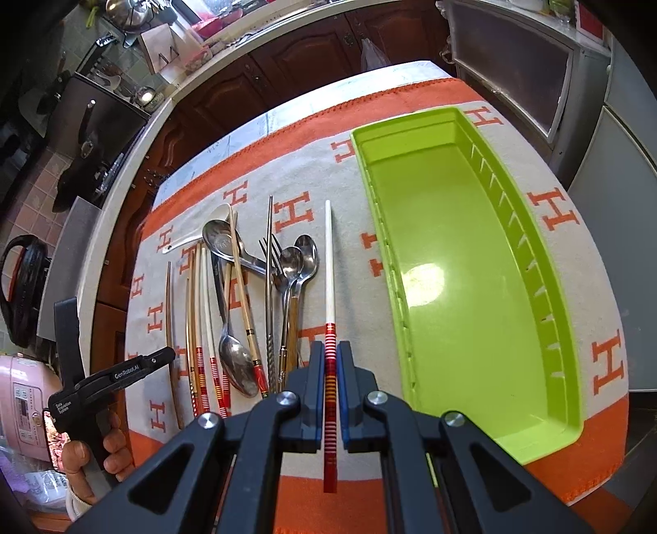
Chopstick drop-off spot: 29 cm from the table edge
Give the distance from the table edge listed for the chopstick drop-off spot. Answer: 29 cm
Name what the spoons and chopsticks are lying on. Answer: a patterned white and orange cloth
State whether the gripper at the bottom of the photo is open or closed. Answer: The gripper is nearly closed, with its jaws on either side of a chopstick.
Which has the lower depth value, the lime green tray located at (534, 263) or the spot at (499, 246)? Answer: The closer one is the lime green tray located at (534, 263).
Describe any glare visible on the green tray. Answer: There is a bright reflection of light on the tray's surface.
